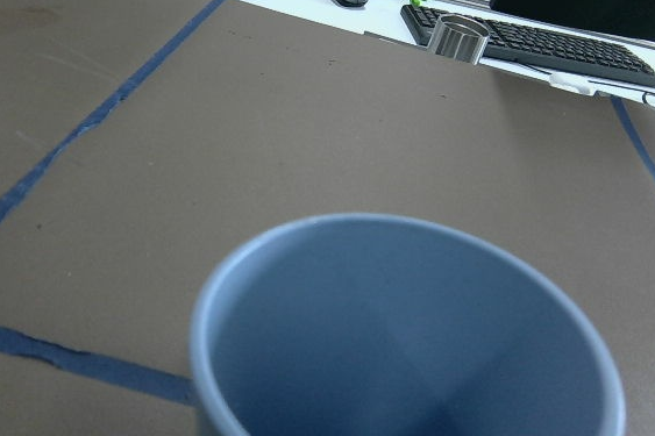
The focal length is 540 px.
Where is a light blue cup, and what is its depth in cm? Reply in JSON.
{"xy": [343, 324], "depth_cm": 14.9}
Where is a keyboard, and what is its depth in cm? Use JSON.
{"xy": [527, 45], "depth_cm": 87.3}
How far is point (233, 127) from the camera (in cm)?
35.4
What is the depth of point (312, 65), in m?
0.457
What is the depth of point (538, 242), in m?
0.327
